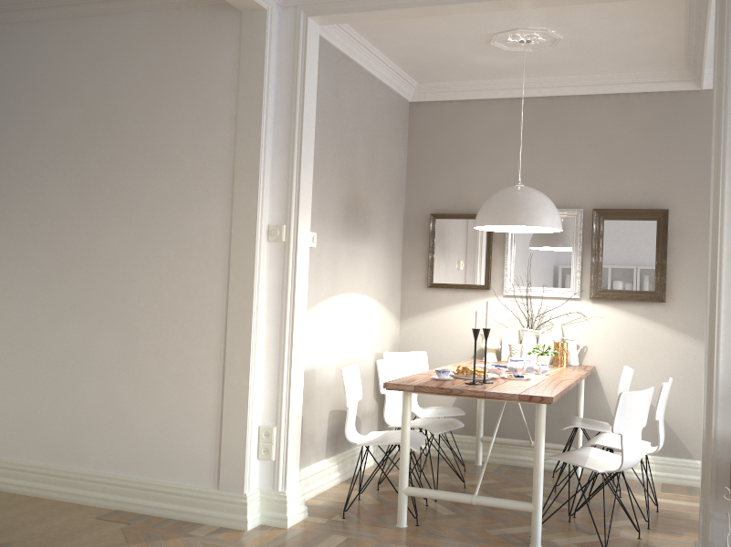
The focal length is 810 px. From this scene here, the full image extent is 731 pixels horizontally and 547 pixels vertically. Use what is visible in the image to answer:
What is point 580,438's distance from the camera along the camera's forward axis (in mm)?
5499

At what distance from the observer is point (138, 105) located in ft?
14.4

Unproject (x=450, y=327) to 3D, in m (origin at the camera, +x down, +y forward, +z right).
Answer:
(0.41, 6.03, 0.63)

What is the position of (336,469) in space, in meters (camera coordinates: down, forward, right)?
(1.21, 5.03, -0.18)

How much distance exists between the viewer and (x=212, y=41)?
4223mm

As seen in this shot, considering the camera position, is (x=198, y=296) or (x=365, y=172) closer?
(x=198, y=296)

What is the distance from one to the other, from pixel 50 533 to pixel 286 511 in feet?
3.64

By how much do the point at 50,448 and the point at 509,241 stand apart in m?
3.32

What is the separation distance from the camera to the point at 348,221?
5164 millimetres

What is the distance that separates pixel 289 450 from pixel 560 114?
10.4 feet

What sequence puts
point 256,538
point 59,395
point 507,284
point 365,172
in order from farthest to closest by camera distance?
point 507,284, point 365,172, point 59,395, point 256,538

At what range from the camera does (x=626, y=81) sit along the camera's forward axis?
5575 millimetres

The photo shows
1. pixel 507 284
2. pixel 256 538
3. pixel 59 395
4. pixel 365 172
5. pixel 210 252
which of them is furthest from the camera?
pixel 507 284

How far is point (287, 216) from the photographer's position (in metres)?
4.16

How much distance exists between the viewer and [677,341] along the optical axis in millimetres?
5449

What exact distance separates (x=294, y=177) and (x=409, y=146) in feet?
7.26

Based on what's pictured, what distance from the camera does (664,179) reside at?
18.1 feet

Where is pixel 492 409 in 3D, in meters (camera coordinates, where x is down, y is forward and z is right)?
(1.00, 5.90, 0.93)

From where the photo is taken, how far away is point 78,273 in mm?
4487

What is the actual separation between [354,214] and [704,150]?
2415mm

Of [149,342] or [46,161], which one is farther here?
[46,161]

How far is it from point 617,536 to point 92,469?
110 inches

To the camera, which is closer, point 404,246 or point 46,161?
point 46,161
